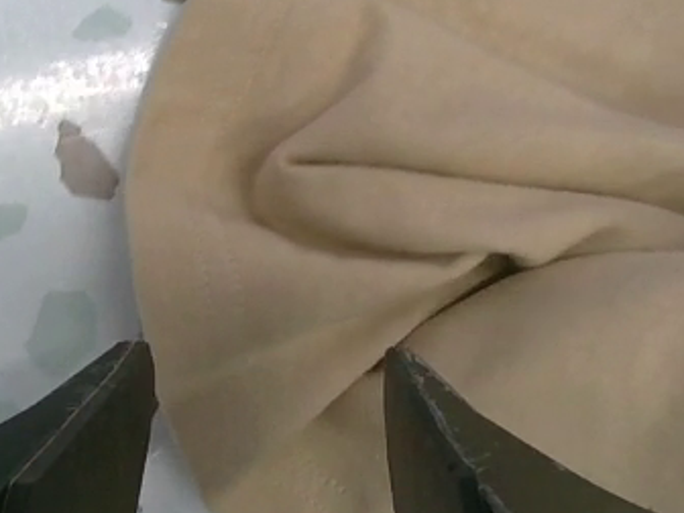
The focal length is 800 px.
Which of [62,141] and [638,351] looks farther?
[638,351]

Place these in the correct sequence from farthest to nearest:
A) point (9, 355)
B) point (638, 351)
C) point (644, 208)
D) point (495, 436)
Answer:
point (644, 208), point (638, 351), point (9, 355), point (495, 436)

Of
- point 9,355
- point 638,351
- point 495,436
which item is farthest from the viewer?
point 638,351

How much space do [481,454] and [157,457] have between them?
4.95 inches

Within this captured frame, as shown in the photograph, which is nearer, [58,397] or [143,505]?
[58,397]

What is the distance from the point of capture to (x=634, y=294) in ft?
0.69

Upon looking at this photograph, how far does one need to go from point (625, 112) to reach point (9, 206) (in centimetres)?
18.5

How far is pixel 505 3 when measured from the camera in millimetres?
235

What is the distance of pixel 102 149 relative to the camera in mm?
189

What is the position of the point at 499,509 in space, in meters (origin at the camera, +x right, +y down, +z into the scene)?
(0.015, 0.024, 0.076)

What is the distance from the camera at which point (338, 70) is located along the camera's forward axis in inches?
8.05

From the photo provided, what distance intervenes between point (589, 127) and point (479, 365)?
0.08m

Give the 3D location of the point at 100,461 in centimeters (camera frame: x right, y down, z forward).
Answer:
(-3.3, 2.8, 10.9)

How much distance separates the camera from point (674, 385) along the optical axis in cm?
21.1

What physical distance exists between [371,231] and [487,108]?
49 millimetres

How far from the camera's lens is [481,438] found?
0.10 m

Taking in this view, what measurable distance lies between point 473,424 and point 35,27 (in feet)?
0.46

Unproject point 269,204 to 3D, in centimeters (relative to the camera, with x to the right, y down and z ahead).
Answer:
(-1.8, -1.3, 19.5)

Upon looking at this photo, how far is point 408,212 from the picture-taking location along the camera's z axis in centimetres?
19.6

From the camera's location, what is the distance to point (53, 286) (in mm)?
186

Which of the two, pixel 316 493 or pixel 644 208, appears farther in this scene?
pixel 644 208

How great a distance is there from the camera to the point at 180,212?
19.2 centimetres

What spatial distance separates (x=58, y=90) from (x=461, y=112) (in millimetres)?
102
